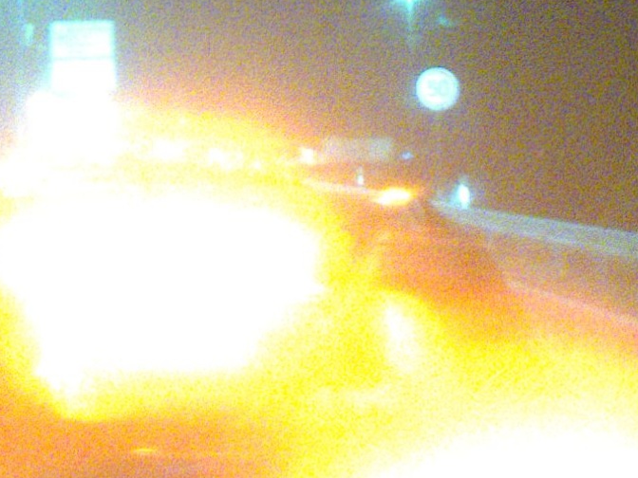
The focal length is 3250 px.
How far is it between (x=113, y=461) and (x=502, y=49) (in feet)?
185

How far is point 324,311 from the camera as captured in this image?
16.8ft

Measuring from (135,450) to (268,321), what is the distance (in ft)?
1.03

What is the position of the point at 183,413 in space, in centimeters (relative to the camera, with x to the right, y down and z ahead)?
(-20, 26, 479)

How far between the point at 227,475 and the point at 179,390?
0.48 ft

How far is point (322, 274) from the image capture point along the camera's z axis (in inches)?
199

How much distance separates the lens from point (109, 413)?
188 inches

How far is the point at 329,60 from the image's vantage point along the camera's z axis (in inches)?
187

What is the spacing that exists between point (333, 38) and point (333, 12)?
73 millimetres

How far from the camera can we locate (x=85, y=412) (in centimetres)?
478

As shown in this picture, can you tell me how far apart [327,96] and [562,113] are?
229 feet

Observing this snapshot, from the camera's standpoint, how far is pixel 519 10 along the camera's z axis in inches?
2909

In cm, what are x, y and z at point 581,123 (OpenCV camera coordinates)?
(638, -277, 7931)

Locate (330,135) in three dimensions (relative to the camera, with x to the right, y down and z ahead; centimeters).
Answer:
(2, -15, 482)

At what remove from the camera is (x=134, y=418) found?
475 cm

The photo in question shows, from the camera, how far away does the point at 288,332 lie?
16.3 ft

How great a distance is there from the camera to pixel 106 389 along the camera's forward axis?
4.78 metres
